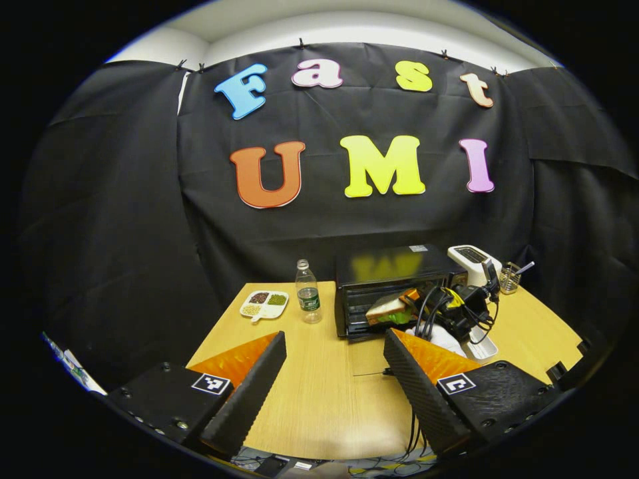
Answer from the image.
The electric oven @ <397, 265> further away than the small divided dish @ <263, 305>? No
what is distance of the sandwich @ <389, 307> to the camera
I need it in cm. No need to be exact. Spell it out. Forty-six centimetres
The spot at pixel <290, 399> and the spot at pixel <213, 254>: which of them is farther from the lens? The spot at pixel <213, 254>
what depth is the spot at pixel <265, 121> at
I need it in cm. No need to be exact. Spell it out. Seventy-seven centimetres
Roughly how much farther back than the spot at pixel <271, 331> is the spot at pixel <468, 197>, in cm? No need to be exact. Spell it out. Twenty-three centimetres
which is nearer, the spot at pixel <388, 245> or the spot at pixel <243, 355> The spot at pixel <243, 355>
